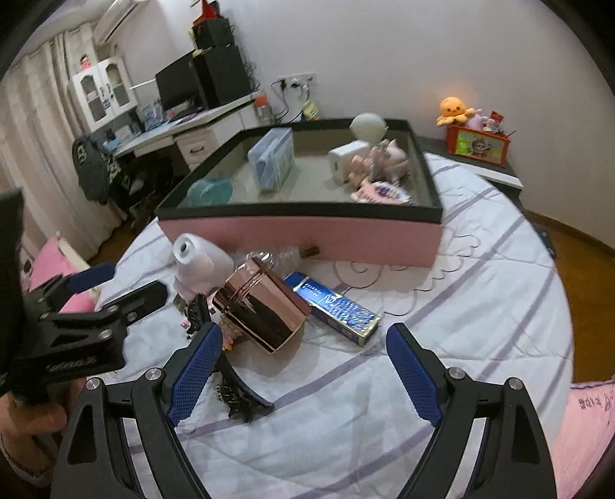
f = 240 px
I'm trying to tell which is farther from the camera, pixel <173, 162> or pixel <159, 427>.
pixel <173, 162>
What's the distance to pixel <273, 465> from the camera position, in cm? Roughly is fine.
10cm
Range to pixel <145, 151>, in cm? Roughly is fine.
118cm
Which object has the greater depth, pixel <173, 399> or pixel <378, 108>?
pixel <378, 108>
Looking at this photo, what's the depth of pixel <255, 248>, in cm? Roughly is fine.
21cm
